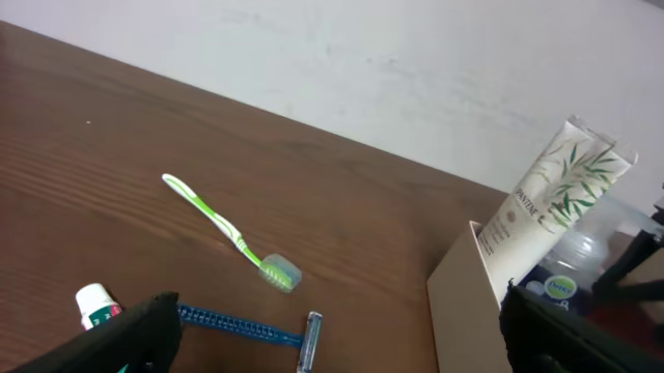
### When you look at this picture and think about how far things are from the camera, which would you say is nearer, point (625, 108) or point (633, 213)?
point (633, 213)

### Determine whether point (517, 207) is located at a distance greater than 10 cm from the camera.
Yes

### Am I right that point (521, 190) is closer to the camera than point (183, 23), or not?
Yes

